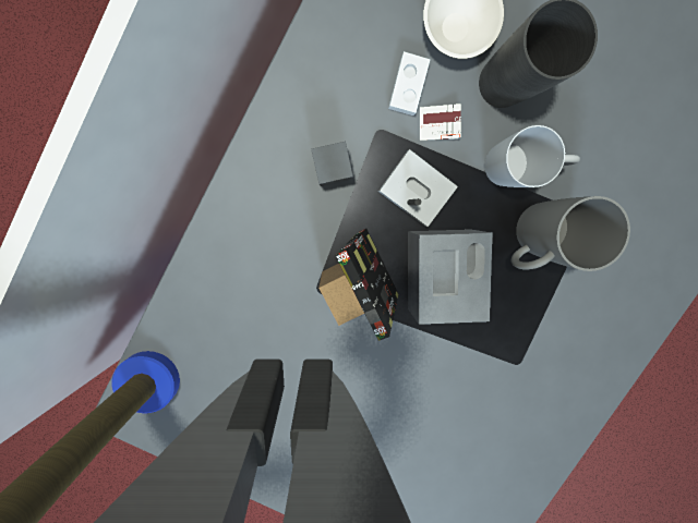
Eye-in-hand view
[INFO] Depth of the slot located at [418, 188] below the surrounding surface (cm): 1.7 cm
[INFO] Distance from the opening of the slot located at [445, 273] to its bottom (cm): 1.3 cm
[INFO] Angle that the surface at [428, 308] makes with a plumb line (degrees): 90°
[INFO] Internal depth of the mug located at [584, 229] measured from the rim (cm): 10.3 cm
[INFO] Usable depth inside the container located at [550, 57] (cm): 12.1 cm
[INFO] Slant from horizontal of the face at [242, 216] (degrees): 0°
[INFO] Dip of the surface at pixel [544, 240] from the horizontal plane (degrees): 88°
